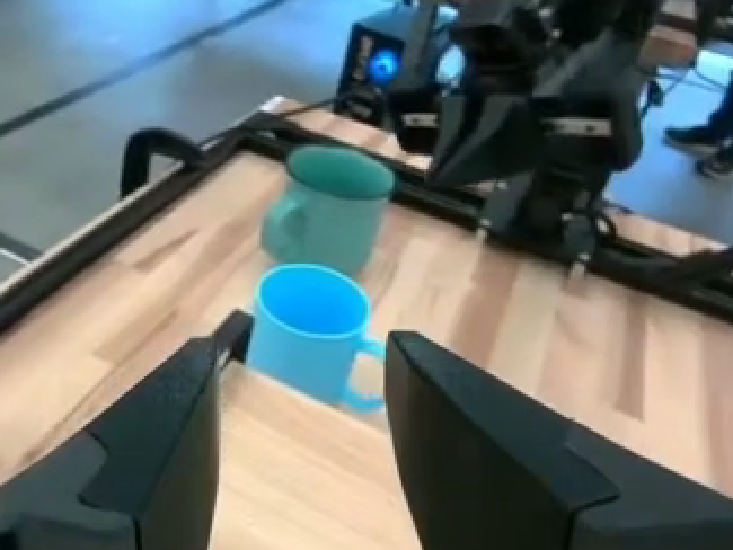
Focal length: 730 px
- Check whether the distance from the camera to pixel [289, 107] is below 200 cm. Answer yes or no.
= Yes.
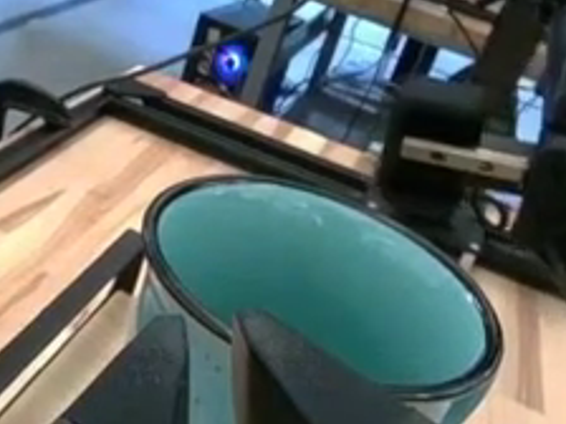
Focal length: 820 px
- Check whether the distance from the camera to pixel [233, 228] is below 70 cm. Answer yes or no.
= Yes.
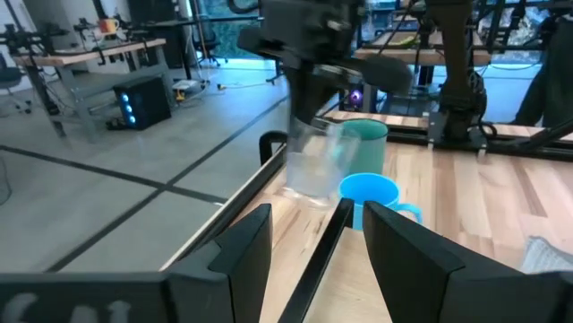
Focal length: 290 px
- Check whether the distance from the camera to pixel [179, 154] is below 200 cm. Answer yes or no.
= No.
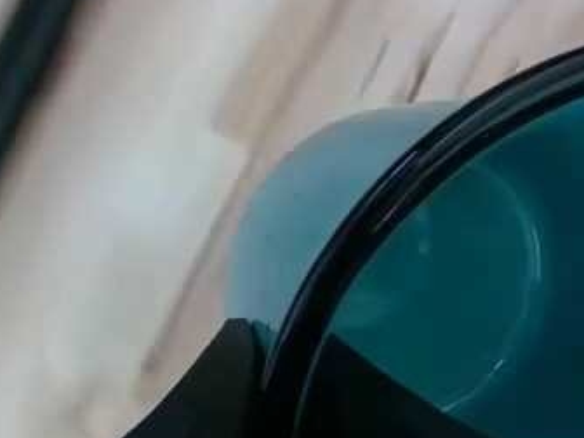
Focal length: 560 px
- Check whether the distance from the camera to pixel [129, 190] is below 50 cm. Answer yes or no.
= Yes.
